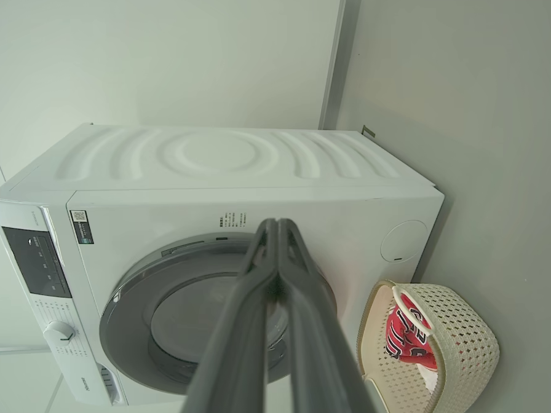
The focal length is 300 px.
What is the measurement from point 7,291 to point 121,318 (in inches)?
42.58

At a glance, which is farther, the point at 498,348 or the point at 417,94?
the point at 417,94

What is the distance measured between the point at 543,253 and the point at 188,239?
500mm

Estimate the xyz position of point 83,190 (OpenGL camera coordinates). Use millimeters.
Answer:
(-330, 28, -502)

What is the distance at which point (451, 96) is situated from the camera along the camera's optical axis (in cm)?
54.5

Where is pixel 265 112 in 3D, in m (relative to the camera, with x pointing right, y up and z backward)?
(-0.033, 0.282, -0.919)

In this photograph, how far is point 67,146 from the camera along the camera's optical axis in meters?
0.66

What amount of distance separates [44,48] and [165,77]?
0.32 m

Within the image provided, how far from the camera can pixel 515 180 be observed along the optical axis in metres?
0.42

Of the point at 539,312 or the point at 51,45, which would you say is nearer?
the point at 539,312

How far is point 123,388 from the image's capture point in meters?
0.67

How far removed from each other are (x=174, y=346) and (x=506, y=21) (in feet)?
2.61

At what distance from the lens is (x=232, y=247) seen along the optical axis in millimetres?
493

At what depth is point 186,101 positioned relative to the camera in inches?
34.39

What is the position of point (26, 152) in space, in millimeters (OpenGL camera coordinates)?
(-783, 170, -909)

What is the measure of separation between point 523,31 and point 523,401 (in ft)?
1.64

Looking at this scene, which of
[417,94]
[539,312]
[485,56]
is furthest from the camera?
[417,94]

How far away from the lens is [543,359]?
1.199 feet

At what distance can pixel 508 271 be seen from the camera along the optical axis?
1.391 feet

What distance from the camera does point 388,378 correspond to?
0.58 m

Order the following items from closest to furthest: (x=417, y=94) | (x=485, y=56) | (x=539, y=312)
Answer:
(x=539, y=312) < (x=485, y=56) < (x=417, y=94)

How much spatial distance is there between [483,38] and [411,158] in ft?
0.81

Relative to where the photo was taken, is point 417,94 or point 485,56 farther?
point 417,94
